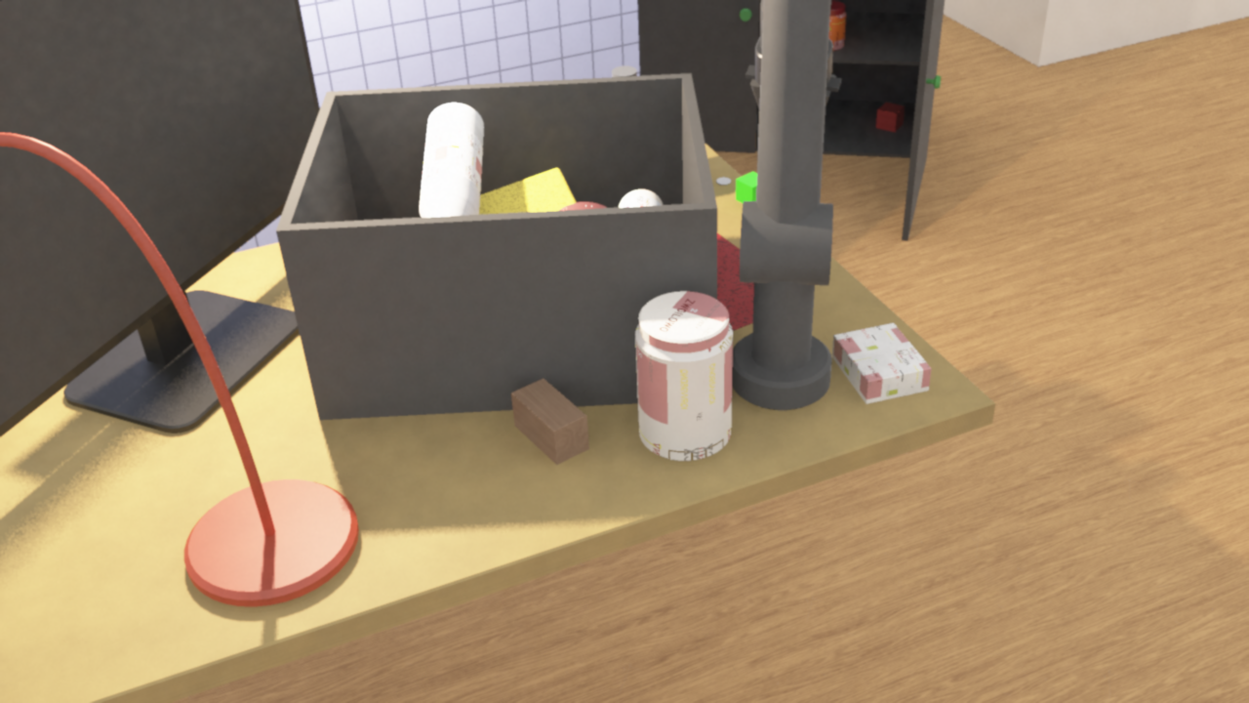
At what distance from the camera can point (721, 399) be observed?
1173mm

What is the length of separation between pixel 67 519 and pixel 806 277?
719 mm

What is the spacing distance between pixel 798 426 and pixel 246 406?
56.1 centimetres

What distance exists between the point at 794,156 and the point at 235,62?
1.986 feet

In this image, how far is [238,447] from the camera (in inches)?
41.66

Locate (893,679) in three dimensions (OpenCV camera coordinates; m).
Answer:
(0.382, 0.465, 1.801)

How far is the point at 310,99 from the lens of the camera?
1.464 metres

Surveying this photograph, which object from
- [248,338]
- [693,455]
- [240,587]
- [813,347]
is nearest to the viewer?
[240,587]

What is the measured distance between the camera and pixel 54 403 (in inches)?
51.77

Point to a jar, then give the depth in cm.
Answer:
(684, 375), 113.8 cm

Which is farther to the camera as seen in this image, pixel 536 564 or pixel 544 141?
pixel 544 141

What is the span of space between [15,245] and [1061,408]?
176.8 centimetres

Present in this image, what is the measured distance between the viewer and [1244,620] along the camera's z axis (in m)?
1.865

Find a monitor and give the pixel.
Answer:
(181,166)

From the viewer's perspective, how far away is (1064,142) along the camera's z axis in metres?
3.107

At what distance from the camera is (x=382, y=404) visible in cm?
126.7

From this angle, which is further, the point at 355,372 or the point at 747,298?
the point at 747,298

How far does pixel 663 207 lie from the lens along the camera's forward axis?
1155 mm

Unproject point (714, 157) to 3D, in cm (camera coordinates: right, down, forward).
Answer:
(12.1, -26.0, 170.4)
